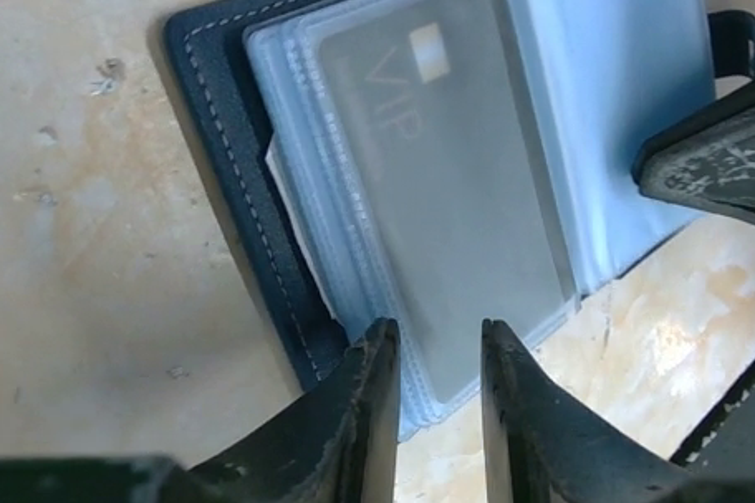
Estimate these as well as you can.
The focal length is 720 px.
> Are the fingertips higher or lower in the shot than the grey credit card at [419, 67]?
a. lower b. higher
a.
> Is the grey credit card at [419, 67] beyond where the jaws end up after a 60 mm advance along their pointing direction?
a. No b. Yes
a.
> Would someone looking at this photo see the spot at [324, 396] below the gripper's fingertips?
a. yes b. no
a.
